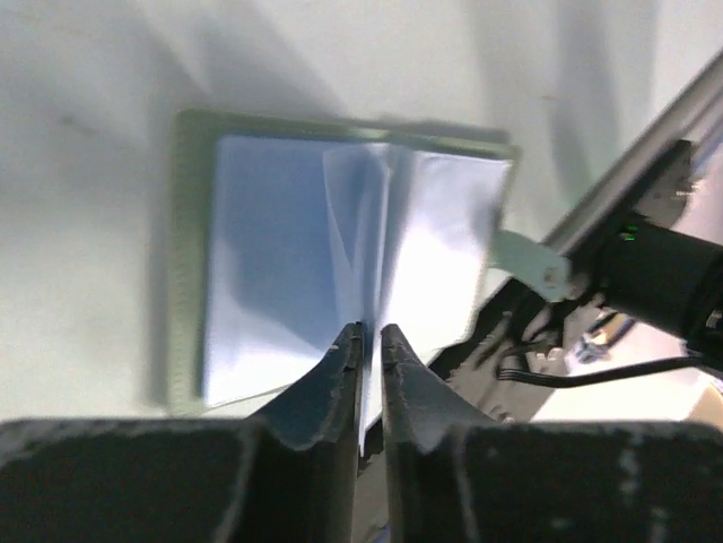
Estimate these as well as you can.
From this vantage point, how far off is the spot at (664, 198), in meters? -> Roughly 0.341 m from the viewpoint.
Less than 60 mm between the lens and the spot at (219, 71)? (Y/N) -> N
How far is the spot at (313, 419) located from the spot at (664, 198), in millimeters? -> Around 355 mm.
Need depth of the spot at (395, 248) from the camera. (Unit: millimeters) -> Roughly 198 mm from the viewpoint.
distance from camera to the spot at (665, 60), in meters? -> 0.290 m.
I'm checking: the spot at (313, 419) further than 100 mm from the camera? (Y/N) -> N
